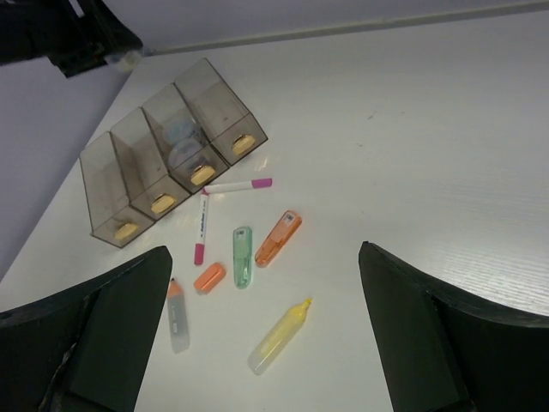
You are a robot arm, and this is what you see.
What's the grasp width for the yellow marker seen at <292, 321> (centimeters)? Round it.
2
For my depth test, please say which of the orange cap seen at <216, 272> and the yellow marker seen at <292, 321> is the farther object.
orange cap
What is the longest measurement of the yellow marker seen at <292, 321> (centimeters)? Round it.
11
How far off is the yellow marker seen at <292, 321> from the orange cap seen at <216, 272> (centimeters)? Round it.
13
